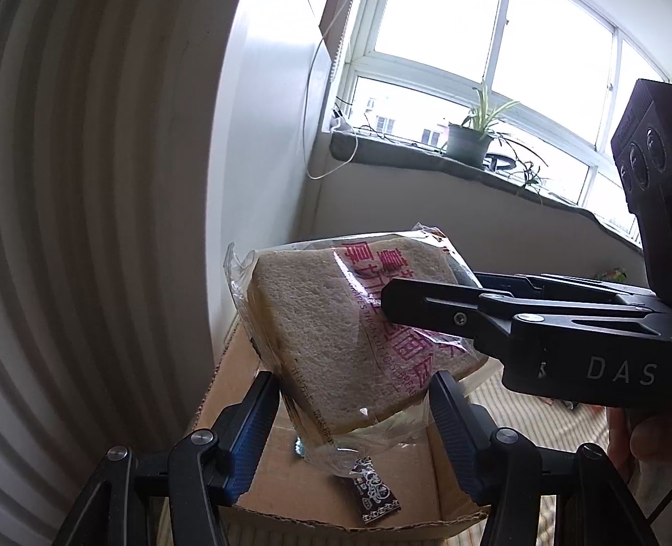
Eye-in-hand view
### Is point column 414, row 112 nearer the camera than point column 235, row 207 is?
No.

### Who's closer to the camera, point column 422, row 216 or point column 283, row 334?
Looks like point column 283, row 334.

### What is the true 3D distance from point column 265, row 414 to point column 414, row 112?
Around 63.6 inches, point to point.

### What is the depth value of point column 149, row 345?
Around 9.6 inches.

